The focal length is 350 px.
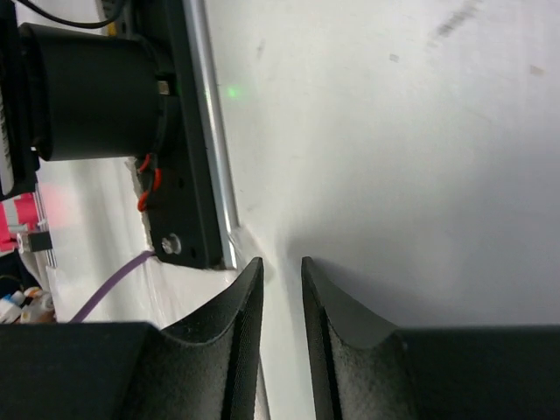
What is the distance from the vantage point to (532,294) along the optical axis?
0.295ft

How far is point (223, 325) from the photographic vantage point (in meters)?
0.08

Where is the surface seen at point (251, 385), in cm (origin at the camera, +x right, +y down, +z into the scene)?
(-1.1, 5.4, 10.8)

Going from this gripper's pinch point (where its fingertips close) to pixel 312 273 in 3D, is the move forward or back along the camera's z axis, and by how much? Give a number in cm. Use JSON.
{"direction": "back", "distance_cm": 3.0}

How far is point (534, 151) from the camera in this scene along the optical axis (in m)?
0.08

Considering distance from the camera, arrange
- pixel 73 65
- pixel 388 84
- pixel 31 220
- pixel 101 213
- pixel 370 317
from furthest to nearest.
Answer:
1. pixel 31 220
2. pixel 101 213
3. pixel 73 65
4. pixel 388 84
5. pixel 370 317

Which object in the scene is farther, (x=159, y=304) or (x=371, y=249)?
(x=159, y=304)

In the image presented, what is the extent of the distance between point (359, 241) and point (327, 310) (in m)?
0.04

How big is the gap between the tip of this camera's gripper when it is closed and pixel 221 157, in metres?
0.06

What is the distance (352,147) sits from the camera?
122 millimetres

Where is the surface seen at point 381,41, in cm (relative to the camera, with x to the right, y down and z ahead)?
(2.9, -5.4, 10.7)

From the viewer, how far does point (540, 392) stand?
0.099 feet

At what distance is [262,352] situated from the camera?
186 mm

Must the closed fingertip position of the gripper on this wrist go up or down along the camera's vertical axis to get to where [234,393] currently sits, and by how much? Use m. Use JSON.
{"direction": "down", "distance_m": 0.022}

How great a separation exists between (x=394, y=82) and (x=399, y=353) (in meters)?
0.09

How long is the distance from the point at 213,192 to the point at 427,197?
11.6 cm

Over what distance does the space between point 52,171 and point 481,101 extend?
537 mm

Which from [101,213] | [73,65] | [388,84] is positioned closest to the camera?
[388,84]

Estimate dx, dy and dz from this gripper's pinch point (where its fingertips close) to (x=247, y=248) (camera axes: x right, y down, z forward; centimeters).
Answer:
(-1.9, -0.1, 2.9)

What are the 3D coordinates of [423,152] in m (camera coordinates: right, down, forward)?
(0.041, -0.019, 0.104)

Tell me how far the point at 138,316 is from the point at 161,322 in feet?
0.18

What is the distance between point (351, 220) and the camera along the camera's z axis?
12.8 cm

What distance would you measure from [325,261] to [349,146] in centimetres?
4.7

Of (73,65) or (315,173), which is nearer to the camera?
(315,173)

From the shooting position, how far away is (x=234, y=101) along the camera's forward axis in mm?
164

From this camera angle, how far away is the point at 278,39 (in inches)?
5.38

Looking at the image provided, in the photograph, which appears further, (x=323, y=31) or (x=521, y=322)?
(x=323, y=31)
